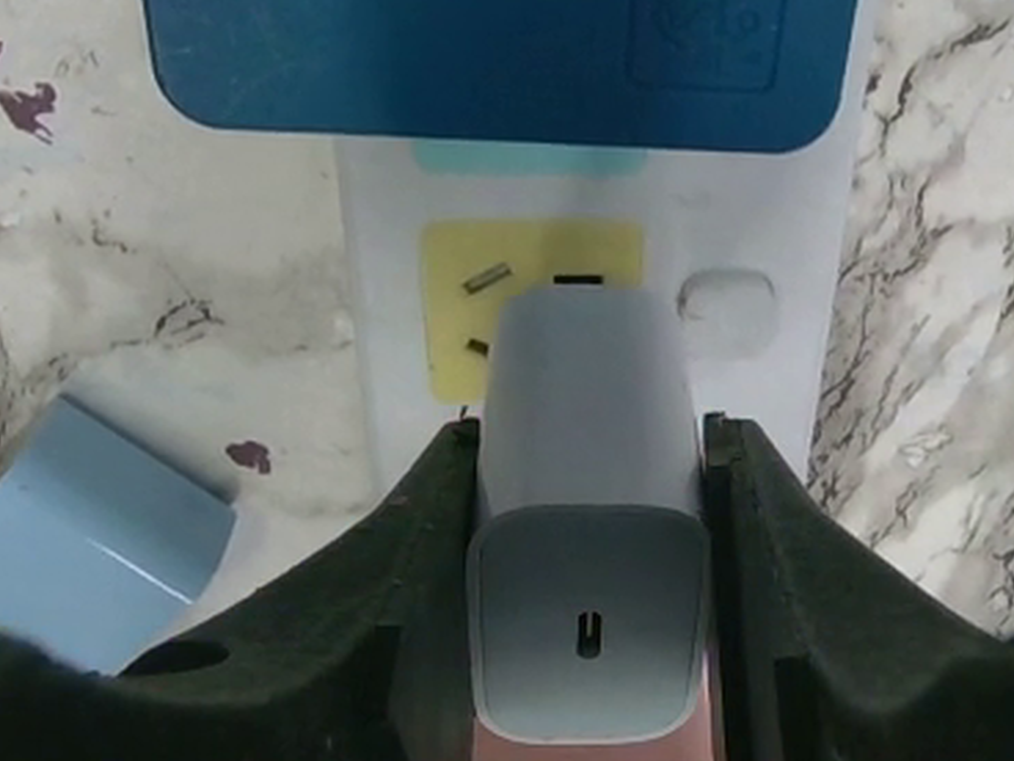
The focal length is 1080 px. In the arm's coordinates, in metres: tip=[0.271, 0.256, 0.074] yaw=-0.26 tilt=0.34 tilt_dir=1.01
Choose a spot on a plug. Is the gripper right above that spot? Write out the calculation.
Plug: pixel (75, 544)
Where the gripper would land: (619, 444)
Offset right in the picture ≈ -0.098 m
Offset up in the picture ≈ -0.043 m
Picture right, in the arm's axes = (cos(yaw), sin(yaw)) = (cos(-0.26), sin(-0.26)) = (0.966, -0.257)
Picture up, in the arm's axes = (-sin(yaw), cos(yaw)) = (0.257, 0.966)
Move = offset right · picture right + offset up · picture up = -0.098 · (0.966, -0.257) + (-0.043) · (0.257, 0.966) = (-0.106, -0.016) m
New position = tip + move = (0.271, 0.256) + (-0.106, -0.016) = (0.165, 0.240) m
Length of the move = √((-0.106)² + (-0.016)²) = 0.107 m
Lined up (within 0.02 m)? 0.107 ≥ 0.02, so no
